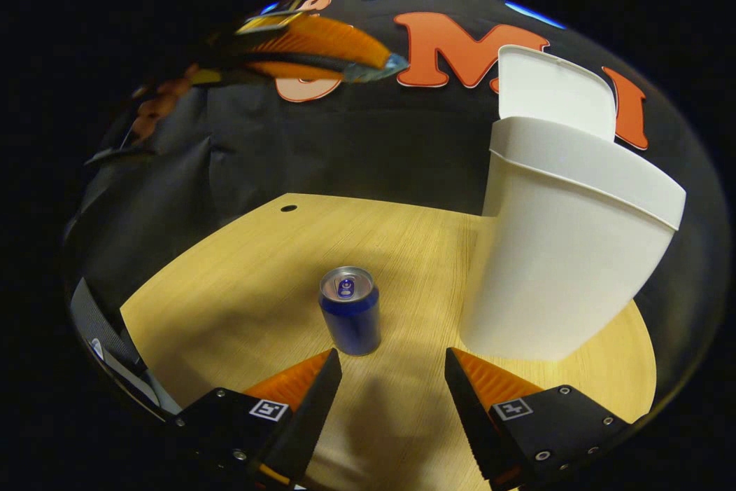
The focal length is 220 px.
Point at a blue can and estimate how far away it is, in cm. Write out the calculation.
Location: (350, 293)
Edges: (322, 312), (378, 310)
Size in pixels = √((378 - 322)² + (312 - 310)²) = 56 px
Physical size ≈ 5.5 cm
Depth = focal length · physical size / size in pixels = 220 · 5.5 / 56 = 21.6 cm
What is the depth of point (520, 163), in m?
0.116
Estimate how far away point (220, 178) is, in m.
0.564
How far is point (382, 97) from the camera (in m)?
0.397
